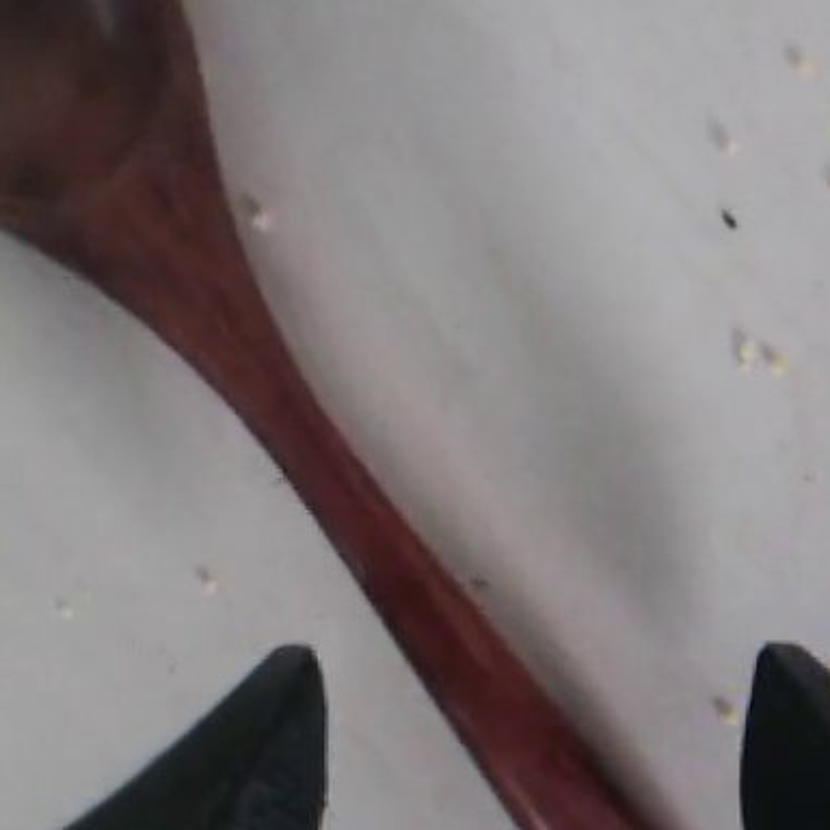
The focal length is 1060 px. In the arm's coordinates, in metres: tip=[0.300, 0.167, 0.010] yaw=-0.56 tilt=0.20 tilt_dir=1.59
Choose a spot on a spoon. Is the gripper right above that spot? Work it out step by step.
Spoon: at (39, 94)
Going straight down, the gripper lands at: (549, 666)
Gap right in the picture ≈ -0.060 m
Gap up in the picture ≈ 0.067 m
Picture right, in the arm's axes = (cos(yaw), sin(yaw)) = (cos(-0.56), sin(-0.56)) = (0.847, -0.531)
Picture up, in the arm's axes = (-sin(yaw), cos(yaw)) = (0.531, 0.847)
Move = gap right * picture right + gap up * picture up = -0.060 * (0.847, -0.531) + 0.067 * (0.531, 0.847) = (-0.015, 0.089) m
Goal = tip + move = (0.300, 0.167) + (-0.015, 0.089) = (0.285, 0.256) m
Distance to move = sqrt((-0.015)^2 + 0.089^2) = 0.090 m
Lined up (within 0.02 m)? 0.090 >= 0.02, so no
